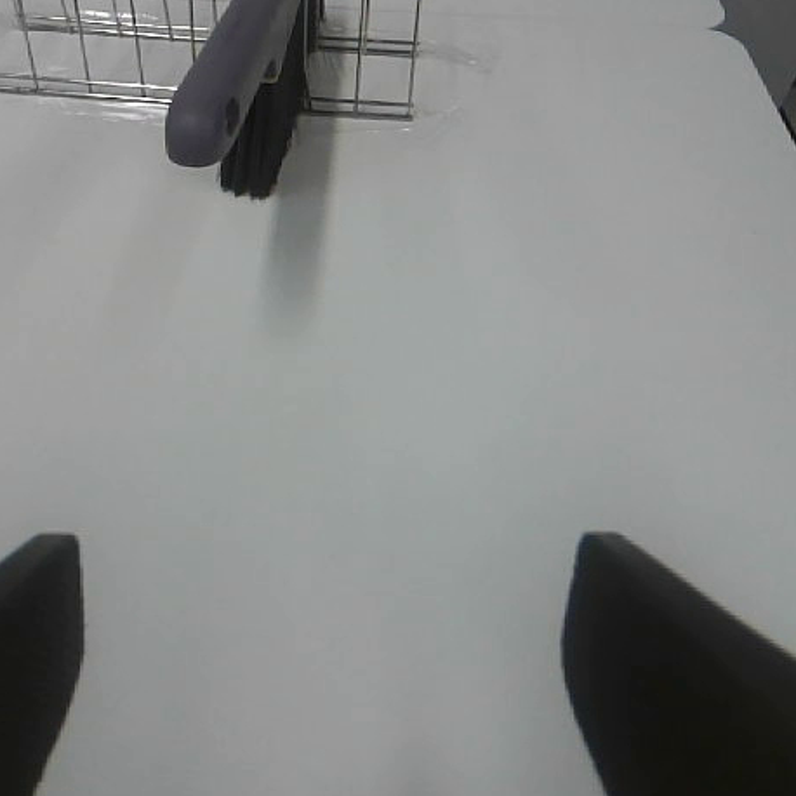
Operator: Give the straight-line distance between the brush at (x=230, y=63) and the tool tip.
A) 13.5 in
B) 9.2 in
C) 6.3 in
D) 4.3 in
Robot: A) 13.5 in
